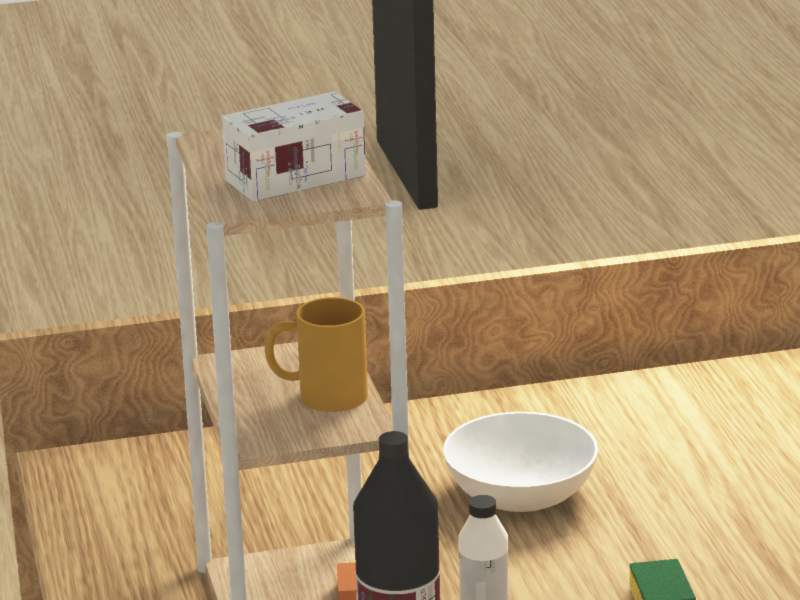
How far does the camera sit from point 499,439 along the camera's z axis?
3183mm

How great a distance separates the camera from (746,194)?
19.139 ft

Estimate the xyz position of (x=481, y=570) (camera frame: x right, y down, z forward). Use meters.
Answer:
(0.090, 0.299, 2.828)

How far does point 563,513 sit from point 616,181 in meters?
2.904

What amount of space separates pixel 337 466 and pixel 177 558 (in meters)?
0.281

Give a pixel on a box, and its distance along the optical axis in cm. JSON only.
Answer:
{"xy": [294, 146], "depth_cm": 258.2}

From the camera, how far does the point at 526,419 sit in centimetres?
318.4

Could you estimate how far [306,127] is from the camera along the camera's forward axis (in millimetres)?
2581

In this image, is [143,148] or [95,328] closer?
[95,328]

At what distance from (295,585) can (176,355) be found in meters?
0.482

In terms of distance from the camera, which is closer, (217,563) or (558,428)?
(217,563)

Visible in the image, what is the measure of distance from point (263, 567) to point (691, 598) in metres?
0.498

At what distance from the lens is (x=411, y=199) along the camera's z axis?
19.227ft

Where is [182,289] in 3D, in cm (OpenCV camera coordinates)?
(-24.0, -1.2, 282.6)

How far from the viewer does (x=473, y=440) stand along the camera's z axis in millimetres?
3168

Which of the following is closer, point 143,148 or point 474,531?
point 474,531

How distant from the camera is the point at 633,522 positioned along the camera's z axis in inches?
120.47

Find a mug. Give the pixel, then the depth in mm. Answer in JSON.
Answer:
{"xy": [327, 353], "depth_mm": 2710}

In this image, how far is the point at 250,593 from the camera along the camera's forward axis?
291.7 centimetres
